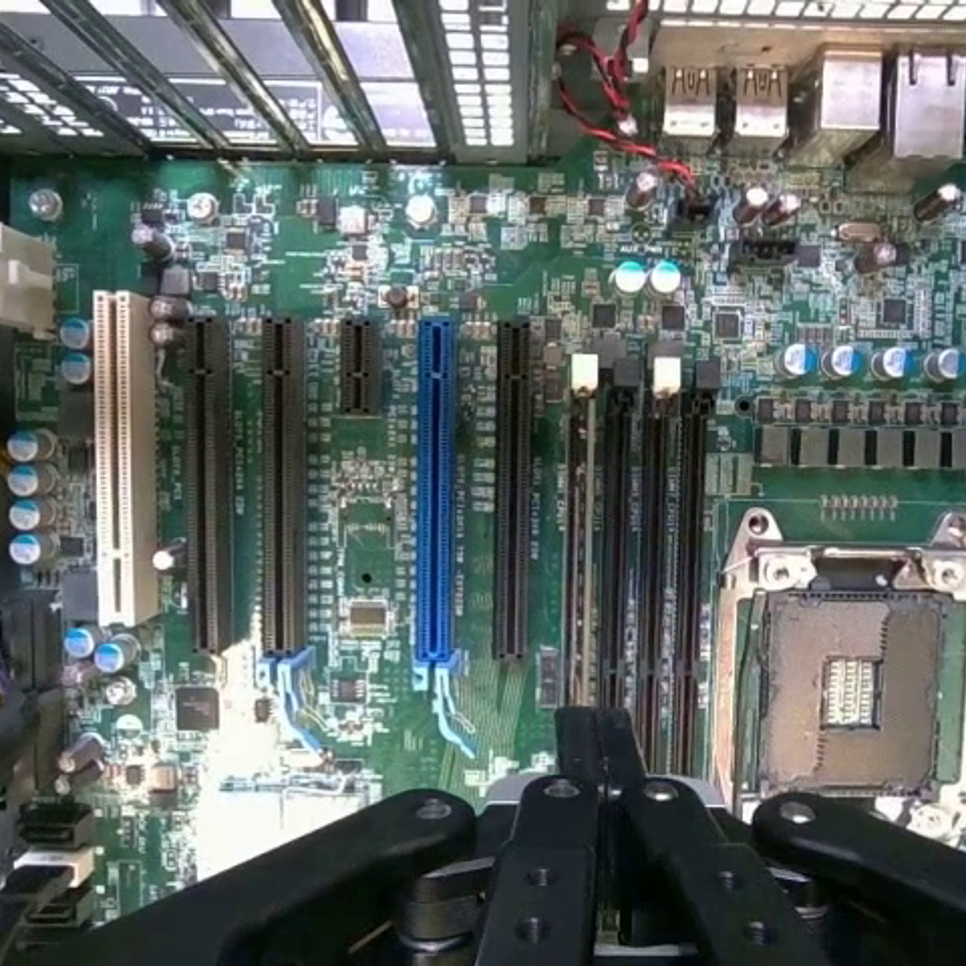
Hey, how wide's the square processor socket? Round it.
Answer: 5 cm
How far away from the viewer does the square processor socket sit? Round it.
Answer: 22 cm
